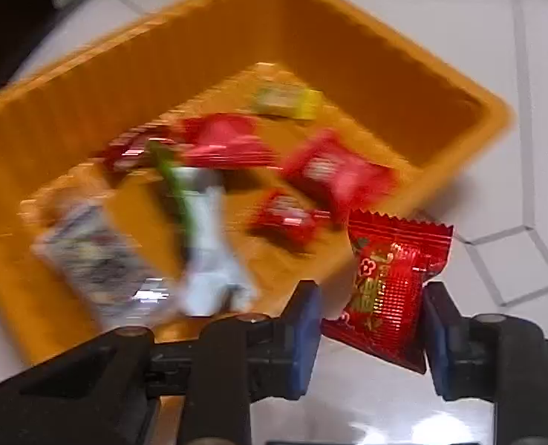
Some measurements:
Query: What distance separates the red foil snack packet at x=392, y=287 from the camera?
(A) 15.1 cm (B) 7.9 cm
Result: (A)
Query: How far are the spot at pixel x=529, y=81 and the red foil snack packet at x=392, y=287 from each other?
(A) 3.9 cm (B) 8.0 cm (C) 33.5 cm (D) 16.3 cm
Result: (C)
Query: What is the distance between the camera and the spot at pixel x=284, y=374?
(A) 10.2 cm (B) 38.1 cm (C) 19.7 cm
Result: (A)
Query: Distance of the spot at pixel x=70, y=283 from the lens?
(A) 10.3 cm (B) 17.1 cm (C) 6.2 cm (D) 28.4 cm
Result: (D)
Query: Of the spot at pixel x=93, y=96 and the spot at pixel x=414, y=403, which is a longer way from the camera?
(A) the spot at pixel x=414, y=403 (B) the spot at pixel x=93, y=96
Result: (B)
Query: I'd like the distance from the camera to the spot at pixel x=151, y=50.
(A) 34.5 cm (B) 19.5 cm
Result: (A)
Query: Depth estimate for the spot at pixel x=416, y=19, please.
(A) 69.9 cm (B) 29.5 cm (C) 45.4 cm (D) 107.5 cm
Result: (C)
